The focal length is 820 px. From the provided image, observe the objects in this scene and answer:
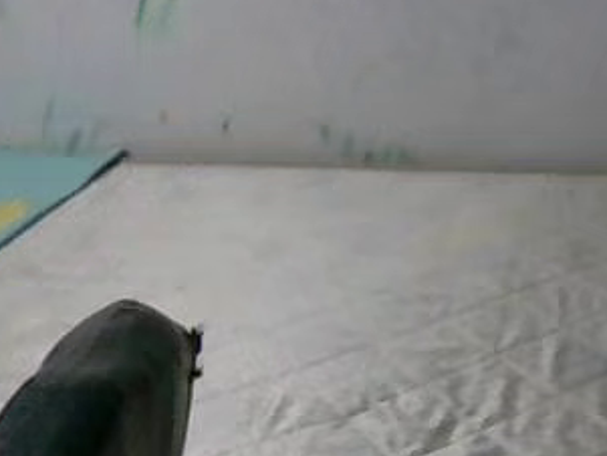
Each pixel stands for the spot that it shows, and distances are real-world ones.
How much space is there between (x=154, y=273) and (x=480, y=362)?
48.7cm

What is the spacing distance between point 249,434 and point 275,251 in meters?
0.404

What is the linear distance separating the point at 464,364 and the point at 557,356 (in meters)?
0.101

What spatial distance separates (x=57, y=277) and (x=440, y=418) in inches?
24.41

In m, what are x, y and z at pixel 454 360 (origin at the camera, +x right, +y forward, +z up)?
(0.166, 0.874, -0.144)

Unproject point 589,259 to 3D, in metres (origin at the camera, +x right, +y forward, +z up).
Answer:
(0.371, 1.036, -0.040)

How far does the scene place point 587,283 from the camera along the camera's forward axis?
0.985 m

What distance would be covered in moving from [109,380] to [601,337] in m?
0.879

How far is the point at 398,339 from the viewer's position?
0.923 m

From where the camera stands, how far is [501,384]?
827mm

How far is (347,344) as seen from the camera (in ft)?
3.039

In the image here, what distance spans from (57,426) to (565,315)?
921mm

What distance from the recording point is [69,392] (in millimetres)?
75

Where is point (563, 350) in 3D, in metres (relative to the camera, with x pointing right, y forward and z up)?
(0.284, 0.866, -0.132)

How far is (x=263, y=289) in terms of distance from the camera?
1.062 meters

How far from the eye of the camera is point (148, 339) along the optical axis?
91 millimetres

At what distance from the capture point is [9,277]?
1.187 meters

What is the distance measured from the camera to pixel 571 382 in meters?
0.814
